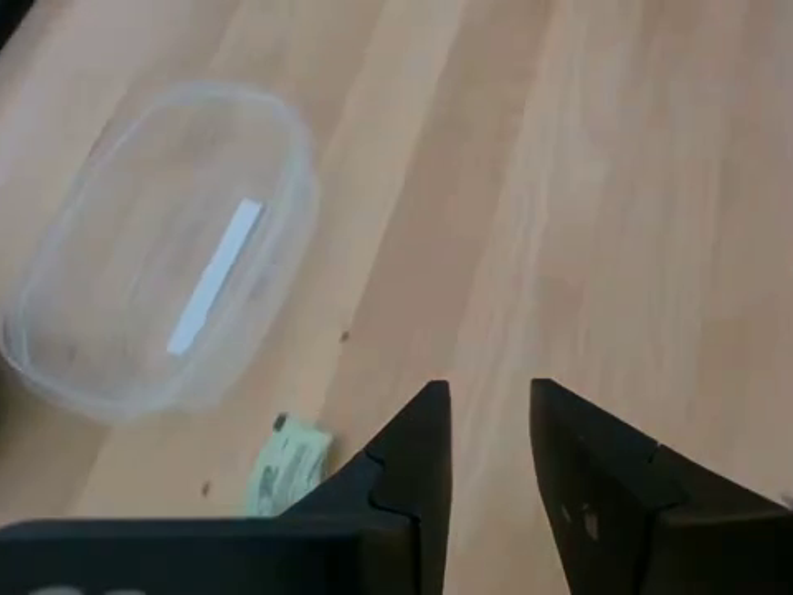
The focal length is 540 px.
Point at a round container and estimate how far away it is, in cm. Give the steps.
Location: (136, 321)
Edge pixels: (84, 413), (261, 93)
Apparent span = sqrt((261 - 84)^2 + (413 - 93)^2) = 366 px
Actual span ≈ 18.7 cm
Depth = focal length * actual span / apparent span = 540 * 18.7 / 366 = 27.6 cm
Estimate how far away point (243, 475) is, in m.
0.221
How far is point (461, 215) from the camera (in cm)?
24.9
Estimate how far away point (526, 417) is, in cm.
21.1
